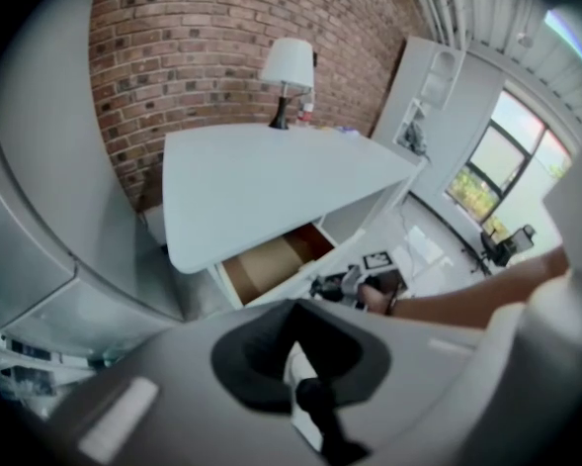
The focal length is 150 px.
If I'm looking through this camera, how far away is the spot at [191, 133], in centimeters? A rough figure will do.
Roughly 41 centimeters from the viewpoint.
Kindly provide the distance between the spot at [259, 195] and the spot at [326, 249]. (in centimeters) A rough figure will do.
~29 centimeters
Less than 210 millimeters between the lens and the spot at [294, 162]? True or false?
false
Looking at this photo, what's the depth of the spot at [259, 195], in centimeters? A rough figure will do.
Somewhere near 25 centimeters.
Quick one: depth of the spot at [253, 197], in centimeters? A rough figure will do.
Maybe 24 centimeters.
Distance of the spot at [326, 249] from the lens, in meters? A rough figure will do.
I'd say 0.45 meters.
